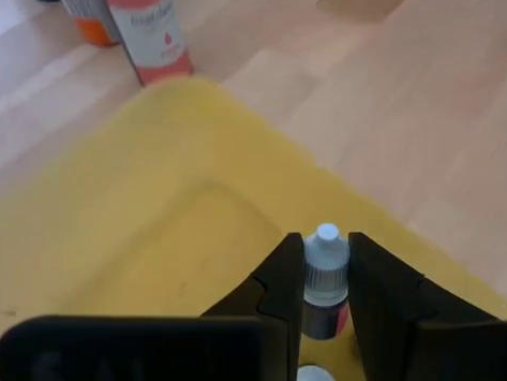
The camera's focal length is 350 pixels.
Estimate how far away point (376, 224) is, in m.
0.183
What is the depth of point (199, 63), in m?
0.232
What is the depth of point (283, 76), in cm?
22.8
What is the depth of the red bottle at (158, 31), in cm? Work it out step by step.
Real span: about 3.1 cm
Edge pixels: (123, 42), (178, 25)
Span in pixels = sqrt((178 - 123)^2 + (42 - 25)^2) = 58 px
Depth = focal length * real span / span in pixels = 350 * 3.1 / 58 = 18.7 cm
